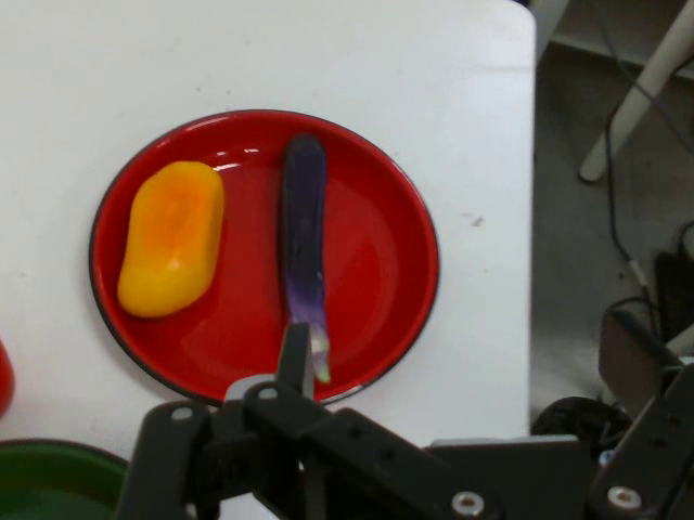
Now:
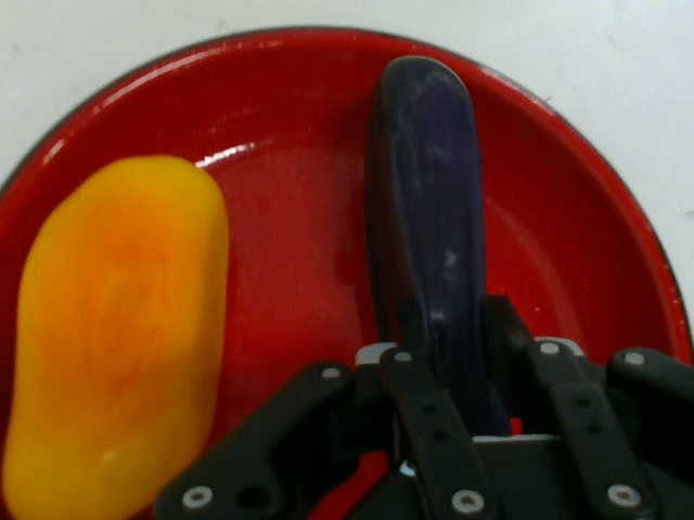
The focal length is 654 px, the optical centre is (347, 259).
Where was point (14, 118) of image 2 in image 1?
[118, 140]
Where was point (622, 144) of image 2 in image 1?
[434, 178]
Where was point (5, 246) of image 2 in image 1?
[121, 192]
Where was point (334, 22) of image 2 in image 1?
[289, 106]
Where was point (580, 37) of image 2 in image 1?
[421, 124]
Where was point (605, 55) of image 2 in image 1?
[432, 134]
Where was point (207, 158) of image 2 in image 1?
[218, 167]
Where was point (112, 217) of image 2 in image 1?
[174, 180]
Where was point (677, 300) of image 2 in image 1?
[430, 239]
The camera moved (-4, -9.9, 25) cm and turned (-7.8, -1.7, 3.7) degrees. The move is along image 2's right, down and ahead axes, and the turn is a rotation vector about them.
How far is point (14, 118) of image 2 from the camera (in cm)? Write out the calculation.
Same point in image 1: (118, 140)
Lens distortion: small
Without the rotation = (118, 140) rotated by (7.8, 1.7, -3.7) degrees = (122, 62)
Shift in x = 122 − 14 = 108 px
Pixels from centre = 122 − 347 = -225 px
Depth = (focal length × move right − pixels from centre × move ahead) / shift = (654 × (-4) − (-225) × 25) / 108 = (-2616 − (-5625)) / 108 = 3009 / 108 = 27.9 cm
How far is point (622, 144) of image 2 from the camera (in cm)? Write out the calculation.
Same point in image 1: (434, 178)
Lens distortion: small
Without the rotation = (434, 178) rotated by (7.8, 1.7, -3.7) degrees = (448, 79)
Shift in x = 448 − 622 = -174 px
Pixels from centre = 448 − 347 = 101 px
Depth = (focal length × move right − pixels from centre × move ahead) / shift = (654 × (-4) − 101 × 25) / (-174) = (-2616 − 2525) / (-174) = -5141 / (-174) = 29.5 cm
